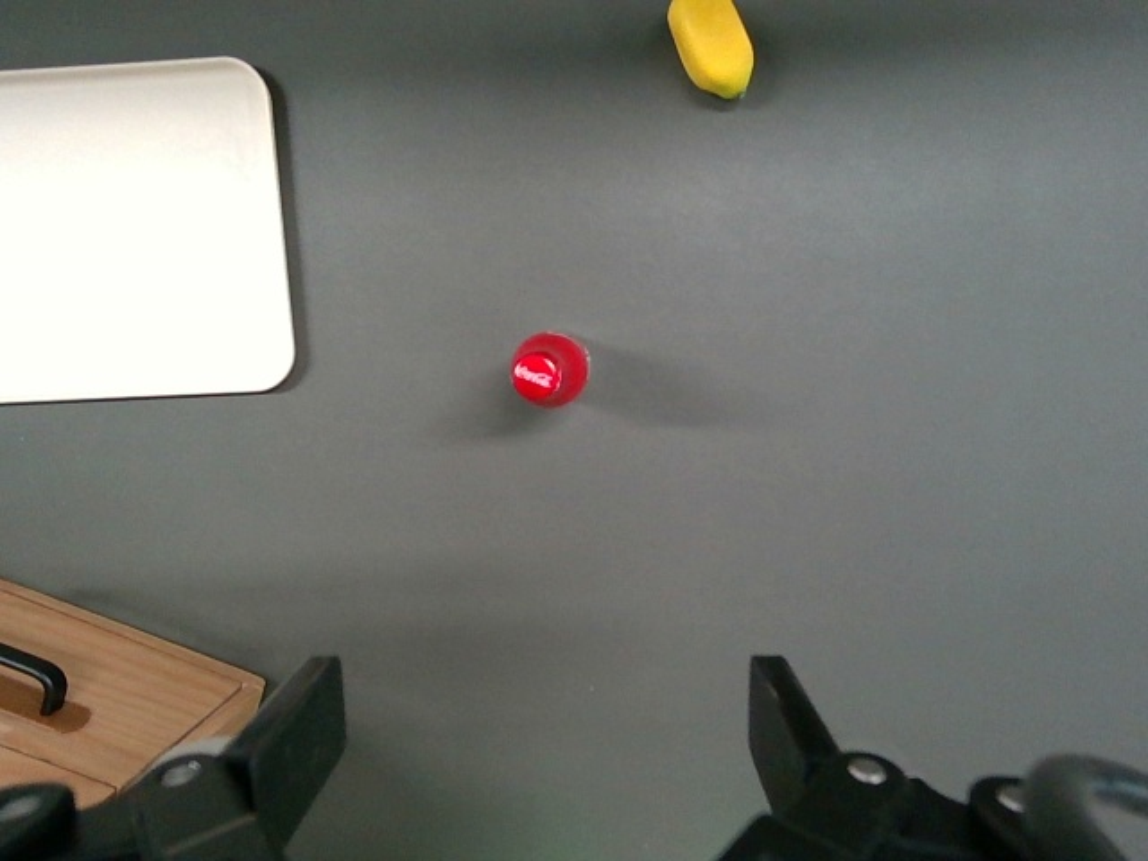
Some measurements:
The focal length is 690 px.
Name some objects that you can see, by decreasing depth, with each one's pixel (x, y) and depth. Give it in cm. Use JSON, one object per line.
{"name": "white tray", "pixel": [142, 250], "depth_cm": 56.6}
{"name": "wooden drawer box", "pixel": [133, 696], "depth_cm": 54.1}
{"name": "yellow fruit", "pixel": [714, 49], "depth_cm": 49.3}

